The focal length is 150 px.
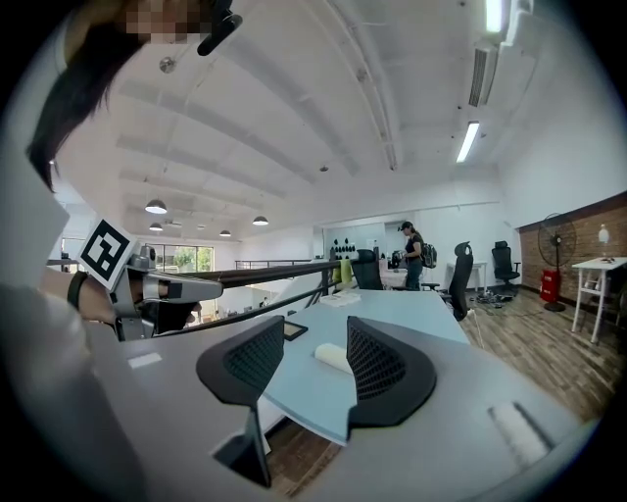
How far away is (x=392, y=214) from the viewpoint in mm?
3527

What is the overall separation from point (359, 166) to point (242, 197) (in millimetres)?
4137

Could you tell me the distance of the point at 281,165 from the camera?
338.9 cm

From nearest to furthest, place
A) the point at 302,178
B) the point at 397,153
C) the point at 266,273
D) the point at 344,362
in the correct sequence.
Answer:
the point at 344,362 → the point at 266,273 → the point at 397,153 → the point at 302,178

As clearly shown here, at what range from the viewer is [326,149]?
3087 mm

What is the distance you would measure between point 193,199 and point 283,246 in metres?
3.92

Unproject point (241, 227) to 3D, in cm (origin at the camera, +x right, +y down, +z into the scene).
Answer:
(-375.2, -89.4, 703.5)

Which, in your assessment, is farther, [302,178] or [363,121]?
[302,178]

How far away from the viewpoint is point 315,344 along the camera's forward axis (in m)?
0.46

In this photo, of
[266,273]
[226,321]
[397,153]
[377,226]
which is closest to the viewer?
[226,321]

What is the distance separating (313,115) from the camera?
84.75 inches

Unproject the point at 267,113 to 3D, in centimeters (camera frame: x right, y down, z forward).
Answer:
(-83.5, -235.0, 202.6)

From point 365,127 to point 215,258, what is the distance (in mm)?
7044

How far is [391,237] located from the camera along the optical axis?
4796 mm

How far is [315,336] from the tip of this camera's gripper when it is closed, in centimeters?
50.2

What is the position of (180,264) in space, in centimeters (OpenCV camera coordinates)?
(-559.6, 78.5, 486.1)

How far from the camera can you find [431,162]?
290.2 cm

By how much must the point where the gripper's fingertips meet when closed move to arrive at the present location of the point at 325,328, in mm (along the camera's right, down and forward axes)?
(53, 304, 472)

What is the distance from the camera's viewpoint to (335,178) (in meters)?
4.39

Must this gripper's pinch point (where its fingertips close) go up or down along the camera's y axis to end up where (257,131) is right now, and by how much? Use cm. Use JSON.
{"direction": "up", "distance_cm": 235.8}

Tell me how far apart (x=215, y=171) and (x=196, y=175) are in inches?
27.27

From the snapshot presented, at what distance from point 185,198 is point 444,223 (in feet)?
26.27

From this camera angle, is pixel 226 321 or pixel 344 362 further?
pixel 226 321

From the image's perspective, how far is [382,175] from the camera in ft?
11.90

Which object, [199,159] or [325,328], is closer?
[325,328]

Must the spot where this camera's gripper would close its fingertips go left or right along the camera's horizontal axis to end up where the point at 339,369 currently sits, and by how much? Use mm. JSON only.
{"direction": "right", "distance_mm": 72}

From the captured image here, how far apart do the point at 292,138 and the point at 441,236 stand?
404.4cm
